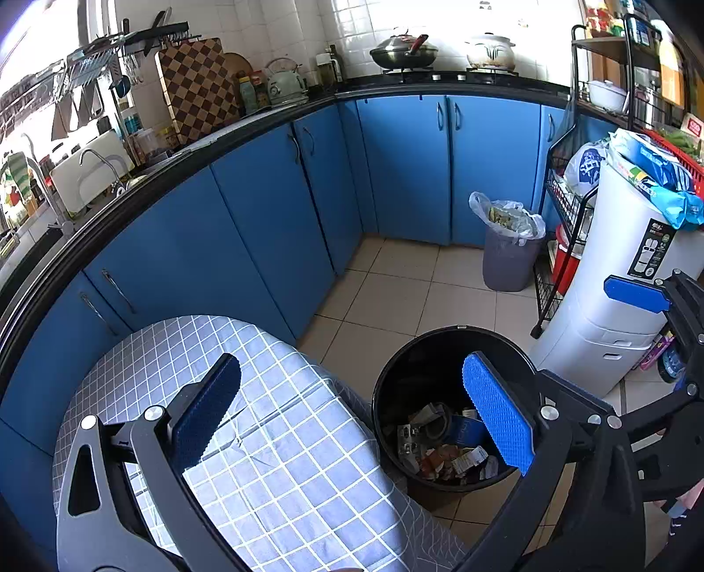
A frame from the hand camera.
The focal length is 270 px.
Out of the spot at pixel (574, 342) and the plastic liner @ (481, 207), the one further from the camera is the plastic liner @ (481, 207).
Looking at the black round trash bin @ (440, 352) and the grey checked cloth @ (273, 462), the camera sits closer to the grey checked cloth.
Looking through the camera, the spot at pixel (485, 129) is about 83.2 cm away.
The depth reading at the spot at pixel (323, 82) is 118.7 cm.
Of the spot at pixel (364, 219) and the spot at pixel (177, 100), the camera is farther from the spot at pixel (364, 219).
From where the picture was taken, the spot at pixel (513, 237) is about 84.3 cm away.
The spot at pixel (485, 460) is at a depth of 36.6 cm.
